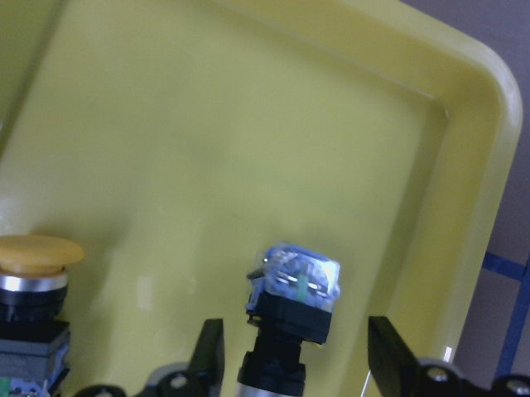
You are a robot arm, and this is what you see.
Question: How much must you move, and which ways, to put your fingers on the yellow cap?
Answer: left: 108 mm, then up: 34 mm, then forward: 3 mm

